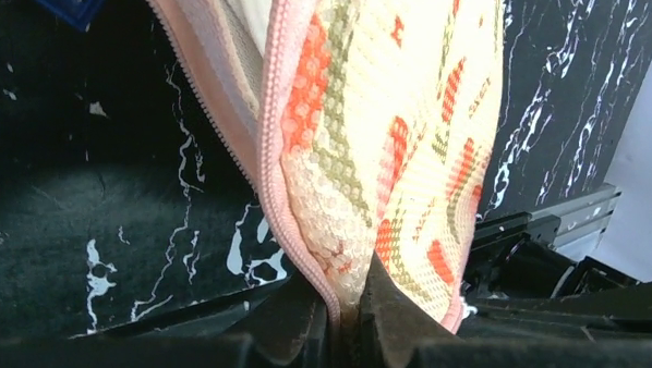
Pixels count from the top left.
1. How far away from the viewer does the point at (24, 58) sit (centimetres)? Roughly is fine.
15 cm
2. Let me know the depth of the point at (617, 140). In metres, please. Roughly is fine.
0.56 m
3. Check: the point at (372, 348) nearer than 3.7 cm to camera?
no
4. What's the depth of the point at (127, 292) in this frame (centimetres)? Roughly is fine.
21 cm
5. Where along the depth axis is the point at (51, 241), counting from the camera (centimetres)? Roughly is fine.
18 cm
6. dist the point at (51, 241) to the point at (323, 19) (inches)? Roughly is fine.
6 in
